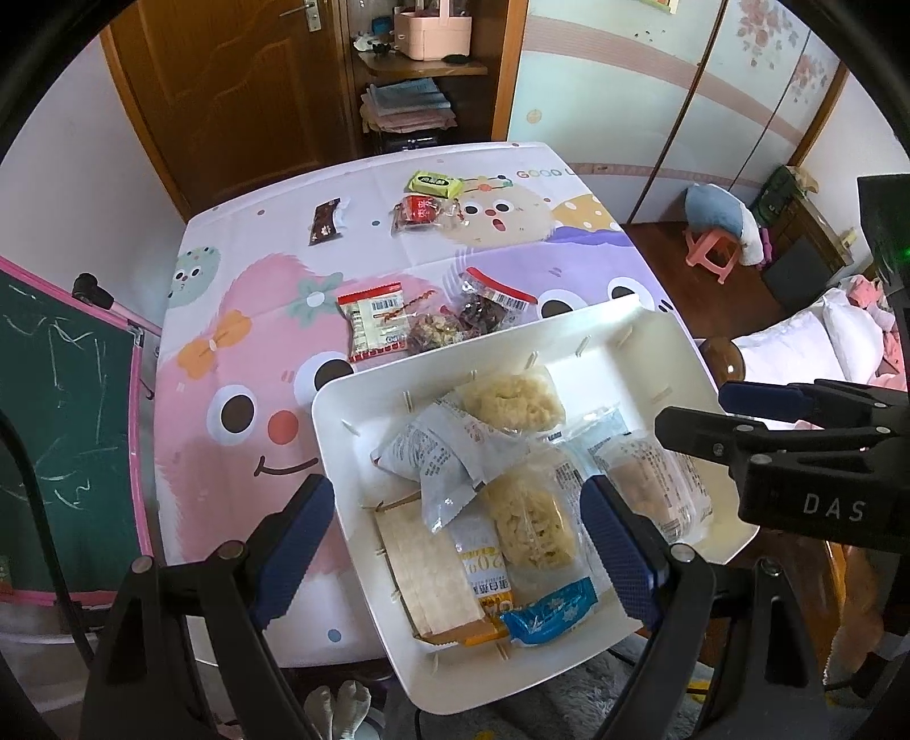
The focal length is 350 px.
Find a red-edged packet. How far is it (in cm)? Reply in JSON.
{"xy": [373, 322], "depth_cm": 34.1}
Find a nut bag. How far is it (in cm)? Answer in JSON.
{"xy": [435, 333], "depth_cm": 32.0}
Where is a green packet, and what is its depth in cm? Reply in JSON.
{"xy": [435, 184], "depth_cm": 43.0}
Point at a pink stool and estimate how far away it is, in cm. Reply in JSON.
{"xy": [704, 245], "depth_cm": 123.2}
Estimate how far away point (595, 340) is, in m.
0.33
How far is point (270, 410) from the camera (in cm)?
31.6
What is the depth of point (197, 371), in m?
0.33
